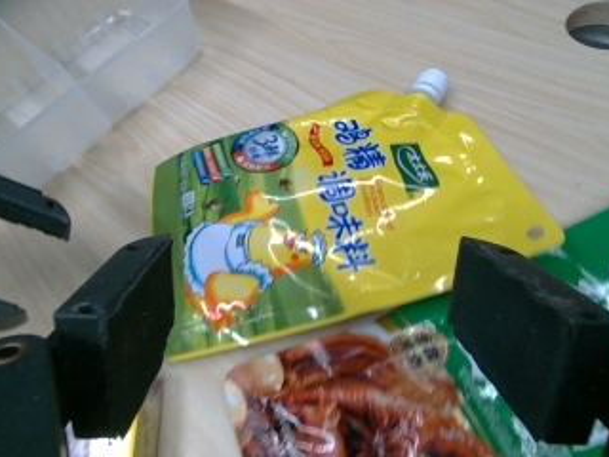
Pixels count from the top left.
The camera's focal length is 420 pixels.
How far from the camera would you say the spot at [177, 294] is? Answer in a sentence.
In camera coordinates, the spot at [177, 294] has a depth of 220mm.
The spot at [221, 400] or the spot at [297, 65], which one's closer? Answer in a sentence.
From the camera's viewpoint, the closer of the spot at [297, 65] and the spot at [221, 400] is the spot at [221, 400].
Say which is nearer to the lens: the spot at [40, 92] or the spot at [39, 271]. Answer in a sentence.
Between the spot at [40, 92] and the spot at [39, 271], the lens is nearest to the spot at [39, 271].
What is the Euclidean distance between the spot at [177, 294] and the spot at [40, 92]? Answer in a sentence.
Going straight from the spot at [177, 294] to the spot at [40, 92] covers 273mm.
